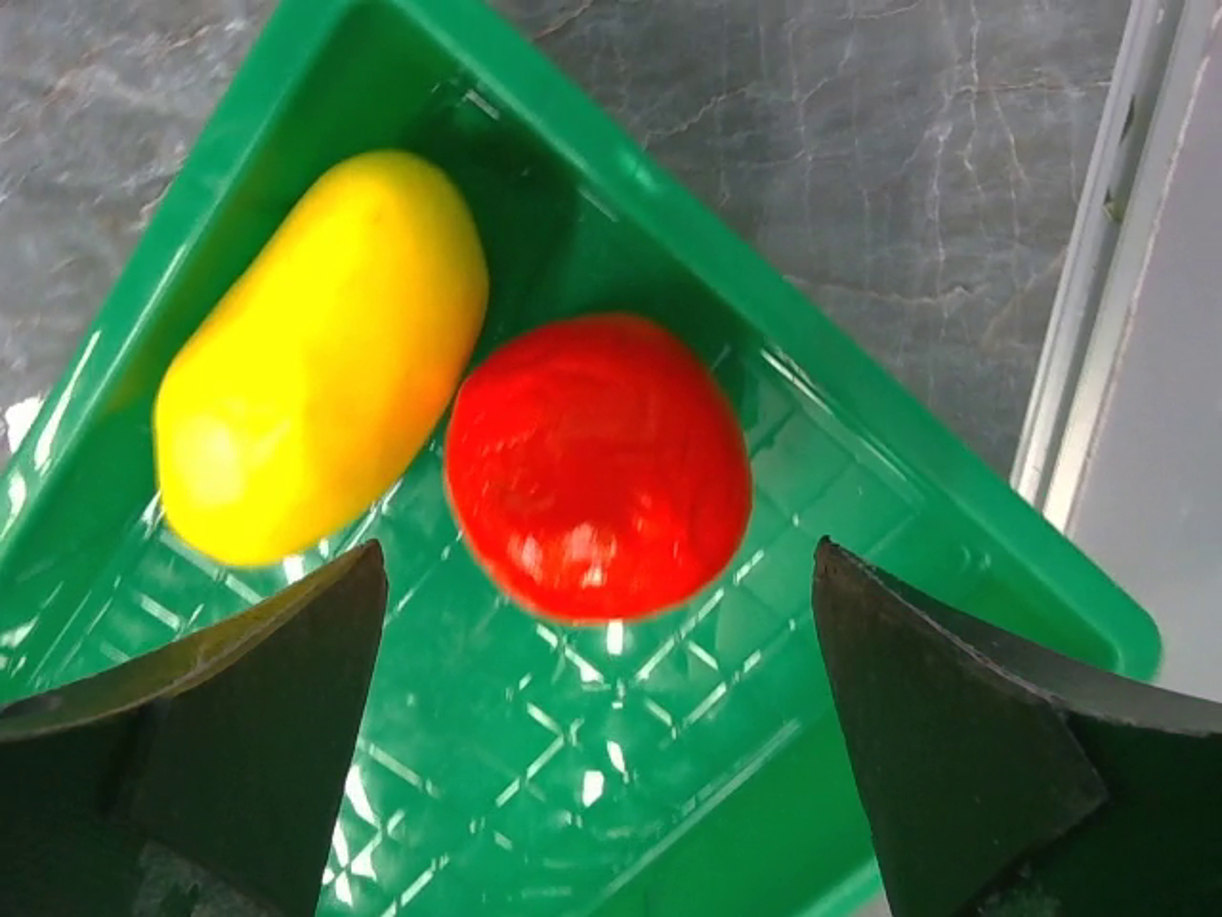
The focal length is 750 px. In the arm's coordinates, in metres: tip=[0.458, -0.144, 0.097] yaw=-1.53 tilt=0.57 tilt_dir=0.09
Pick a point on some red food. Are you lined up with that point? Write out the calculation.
Red food: at (600, 472)
Going straight down, the gripper lands at: (600, 530)
Error right in the picture ≈ -0.001 m
Error up in the picture ≈ 0.012 m
Picture right, in the arm's axes = (cos(yaw), sin(yaw)) = (cos(-1.53), sin(-1.53)) = (0.041, -0.999)
Picture up, in the arm's axes = (-sin(yaw), cos(yaw)) = (0.999, 0.041)
Move = error right × picture right + error up × picture up = -0.001 × (0.041, -0.999) + 0.012 × (0.999, 0.041) = (0.012, 0.001) m
New position = tip + move = (0.458, -0.144) + (0.012, 0.001) = (0.470, -0.143) m
Distance to move = √(0.012² + 0.001²) = 0.012 m
Lined up (within 0.02 m)? 0.012 < 0.02, so yes
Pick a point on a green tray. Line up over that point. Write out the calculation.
Green tray: at (652, 768)
Going straight down, the gripper lands at: (600, 530)
Error right in the picture ≈ 0.015 m
Error up in the picture ≈ -0.121 m
Picture right, in the arm's axes = (cos(yaw), sin(yaw)) = (cos(-1.53), sin(-1.53)) = (0.041, -0.999)
Picture up, in the arm's axes = (-sin(yaw), cos(yaw)) = (0.999, 0.041)
Move = error right × picture right + error up × picture up = 0.015 × (0.041, -0.999) + (-0.121) × (0.999, 0.041) = (-0.120, -0.020) m
New position = tip + move = (0.458, -0.144) + (-0.120, -0.020) = (0.338, -0.164) m
Distance to move = √((-0.120)² + (-0.020)²) = 0.122 m
Lined up before moving (within 0.02 m)? 0.122 ≥ 0.02, so no
